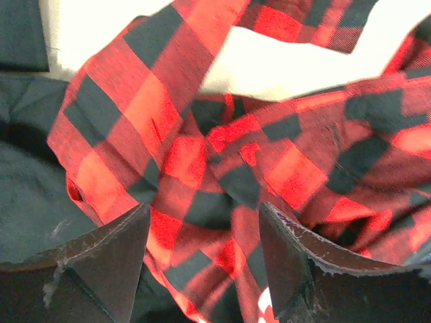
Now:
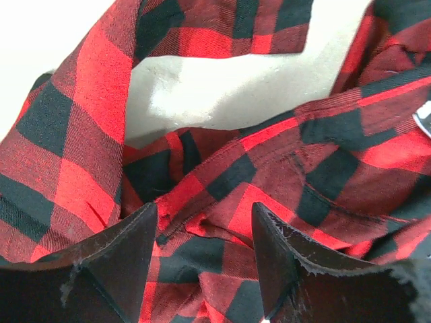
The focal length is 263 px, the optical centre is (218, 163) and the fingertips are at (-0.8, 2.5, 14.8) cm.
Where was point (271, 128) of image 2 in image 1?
[322, 97]
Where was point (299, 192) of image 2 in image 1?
[333, 160]
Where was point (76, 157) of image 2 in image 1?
[162, 71]
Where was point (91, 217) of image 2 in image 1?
[150, 132]
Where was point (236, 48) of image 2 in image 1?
[302, 34]
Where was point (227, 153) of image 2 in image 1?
[282, 107]
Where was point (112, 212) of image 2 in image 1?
[172, 130]
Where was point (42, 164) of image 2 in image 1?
[129, 73]
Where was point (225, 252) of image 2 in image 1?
[260, 196]
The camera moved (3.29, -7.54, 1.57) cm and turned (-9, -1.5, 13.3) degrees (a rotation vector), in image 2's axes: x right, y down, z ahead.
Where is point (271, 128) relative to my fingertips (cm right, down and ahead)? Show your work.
Same point in image 1: (322, 97)
Lens distortion: small
With the camera's turn undone = (322, 97) rotated by (9, 1.5, -13.3) degrees = (312, 25)
Parallax in y = 25 - 128 = -103 px
Pixels from centre = 25 - 163 = -138 px
Depth = (focal length · move down - pixels from centre · move ahead) / parallax = (263 · (-7.54) - (-138) · 1.57) / (-103) = (-1983.02 - (-216.66)) / (-103) = -1766.36 / (-103) = 17.1 cm
Right of the camera = (x - centre x) · depth / focal length = (271 - 218) · 17.1 / 263 = 3.4 cm
Down from the camera = (y - centre y) · depth / focal length = (128 - 163) · 17.1 / 263 = -2.3 cm
From the fingertips = (right, down, depth) - fingertips = (3.4, -2.3, 17.1) - (-0.8, 2.5, 14.8) = (4.2, -4.8, 2.3) cm
Between the fingers? no
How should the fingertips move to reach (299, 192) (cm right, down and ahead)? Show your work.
Same point in image 1: (333, 160)
Lens distortion: small
With the camera's turn undone = (333, 160) rotated by (9, 1.5, -13.3) degrees = (335, 90)
Parallax in y = 90 - 192 = -102 px
Pixels from centre = 90 - 163 = -73 px
Depth = (focal length · move down - pixels from centre · move ahead) / parallax = (263 · (-7.54) - (-73) · 1.57) / (-102) = (-1983.02 - (-114.61)) / (-102) = -1868.41 / (-102) = 18.3 cm
Right of the camera = (x - centre x) · depth / focal length = (299 - 218) · 18.3 / 263 = 5.6 cm
Down from the camera = (y - centre y) · depth / focal length = (192 - 163) · 18.3 / 263 = 2.0 cm
From the fingertips = (right, down, depth) - fingertips = (5.6, 2.0, 18.3) - (-0.8, 2.5, 14.8) = (6.4, -0.5, 3.5) cm
Between the fingers? no
